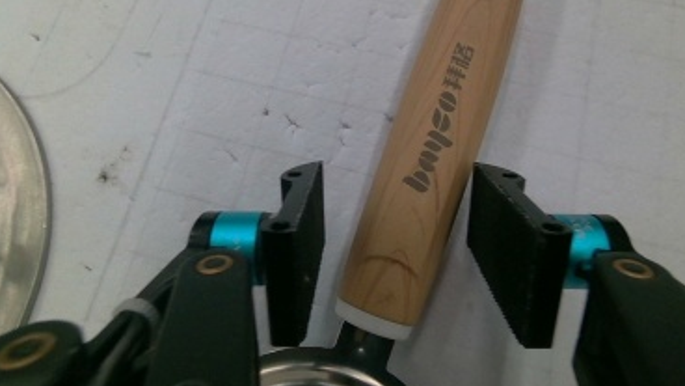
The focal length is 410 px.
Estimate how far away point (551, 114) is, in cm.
12.3
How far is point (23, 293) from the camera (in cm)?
11.4
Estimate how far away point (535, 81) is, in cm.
12.6
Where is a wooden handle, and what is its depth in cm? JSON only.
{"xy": [436, 133], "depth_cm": 10.0}
